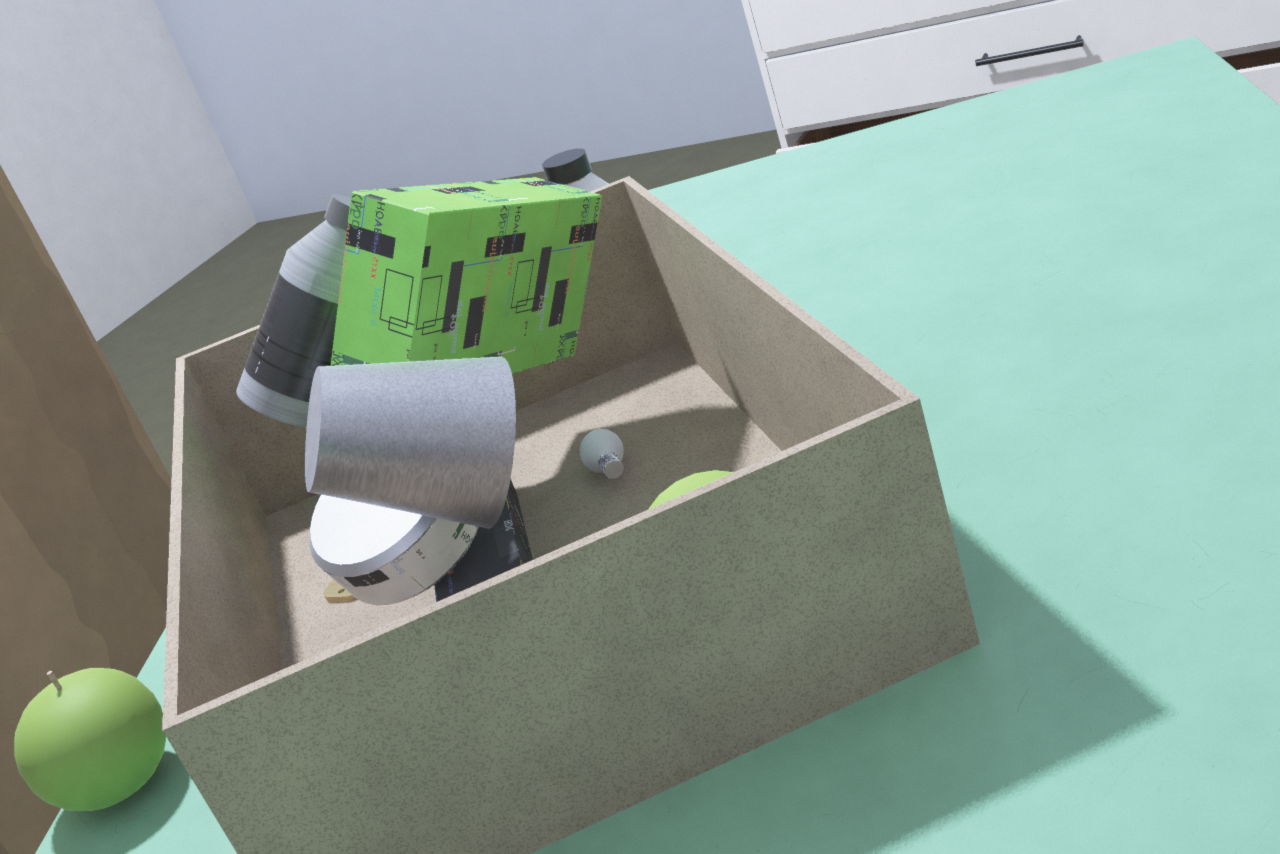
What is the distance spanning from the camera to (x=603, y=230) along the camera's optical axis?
0.885 m

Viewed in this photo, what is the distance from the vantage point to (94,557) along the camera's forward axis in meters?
1.266

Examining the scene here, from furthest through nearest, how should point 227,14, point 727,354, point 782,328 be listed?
point 227,14, point 727,354, point 782,328

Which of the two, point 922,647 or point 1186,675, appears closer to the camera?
point 1186,675

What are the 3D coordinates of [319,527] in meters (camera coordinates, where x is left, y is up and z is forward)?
(0.157, -0.049, 0.682)

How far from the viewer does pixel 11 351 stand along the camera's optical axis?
122.1 centimetres

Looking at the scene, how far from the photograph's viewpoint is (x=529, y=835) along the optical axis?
0.552 meters

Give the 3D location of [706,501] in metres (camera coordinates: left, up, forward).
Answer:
(-0.025, -0.028, 0.517)

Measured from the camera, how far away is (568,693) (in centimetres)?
53.2

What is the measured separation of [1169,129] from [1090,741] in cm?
61.7

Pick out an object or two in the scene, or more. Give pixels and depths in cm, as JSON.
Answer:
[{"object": "box", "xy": [465, 272], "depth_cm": 69.8}, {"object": "bottle", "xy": [298, 322], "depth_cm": 75.8}]

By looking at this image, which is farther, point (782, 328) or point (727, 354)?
point (727, 354)

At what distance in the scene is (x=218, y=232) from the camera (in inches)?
179.34

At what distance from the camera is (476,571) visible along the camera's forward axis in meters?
0.666

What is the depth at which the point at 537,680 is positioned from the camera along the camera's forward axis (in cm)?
52.6

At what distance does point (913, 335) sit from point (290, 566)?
39.6 cm

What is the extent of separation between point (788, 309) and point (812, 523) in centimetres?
13.4

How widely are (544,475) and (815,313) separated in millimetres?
217
